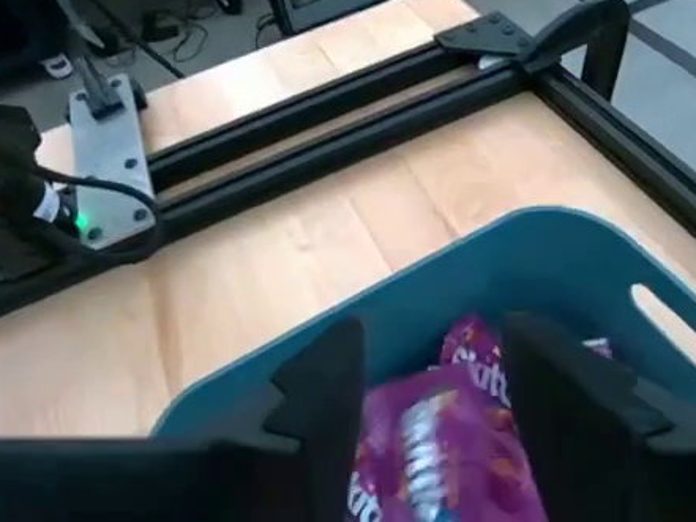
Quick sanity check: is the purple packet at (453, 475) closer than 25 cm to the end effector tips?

yep

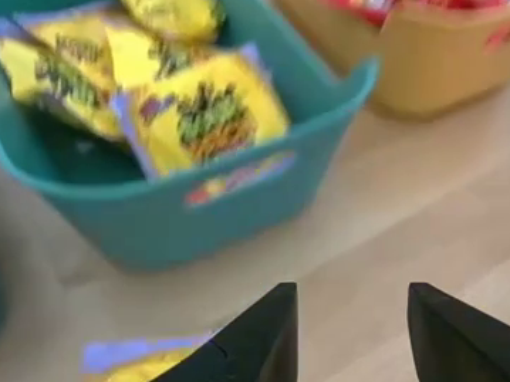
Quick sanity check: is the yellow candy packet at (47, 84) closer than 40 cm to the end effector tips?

yep

